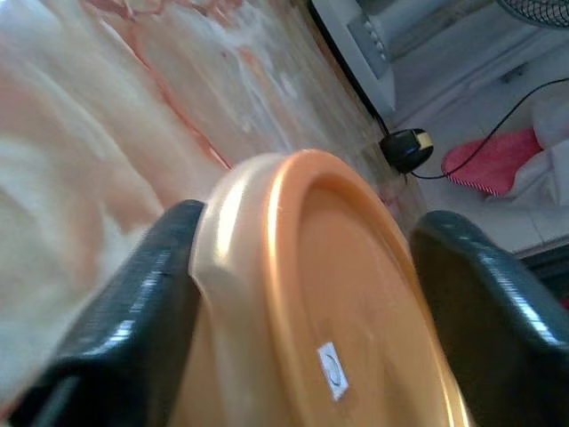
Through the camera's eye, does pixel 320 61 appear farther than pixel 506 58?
No

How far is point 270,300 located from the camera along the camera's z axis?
0.228 ft

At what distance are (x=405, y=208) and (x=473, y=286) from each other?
0.438m

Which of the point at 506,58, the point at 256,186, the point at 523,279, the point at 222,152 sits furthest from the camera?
the point at 506,58

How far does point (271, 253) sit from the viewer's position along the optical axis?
0.241 feet

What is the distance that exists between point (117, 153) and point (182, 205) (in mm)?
43

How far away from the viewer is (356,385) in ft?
0.348

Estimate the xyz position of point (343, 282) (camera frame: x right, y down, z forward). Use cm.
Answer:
(1.9, 2.4, 12.4)

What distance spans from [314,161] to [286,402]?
0.233ft

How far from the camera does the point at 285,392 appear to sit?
0.066m

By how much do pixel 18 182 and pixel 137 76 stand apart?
77 mm

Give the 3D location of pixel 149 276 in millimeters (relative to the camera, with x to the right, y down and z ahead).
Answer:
(-26, 12, 68)

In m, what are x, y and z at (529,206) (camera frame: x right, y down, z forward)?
(0.464, -0.010, 0.685)

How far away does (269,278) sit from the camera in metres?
0.071

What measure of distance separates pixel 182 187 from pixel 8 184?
0.201 ft

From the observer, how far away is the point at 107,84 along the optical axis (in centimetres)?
13.7

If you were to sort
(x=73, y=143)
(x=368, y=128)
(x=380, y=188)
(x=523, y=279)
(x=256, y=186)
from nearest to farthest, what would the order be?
(x=523, y=279)
(x=256, y=186)
(x=73, y=143)
(x=380, y=188)
(x=368, y=128)

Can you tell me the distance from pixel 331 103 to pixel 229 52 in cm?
18.7

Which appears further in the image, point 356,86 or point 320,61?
point 356,86

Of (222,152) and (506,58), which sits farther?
(506,58)

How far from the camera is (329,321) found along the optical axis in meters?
0.109

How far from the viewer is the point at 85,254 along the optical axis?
10.0 centimetres

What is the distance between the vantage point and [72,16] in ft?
0.455
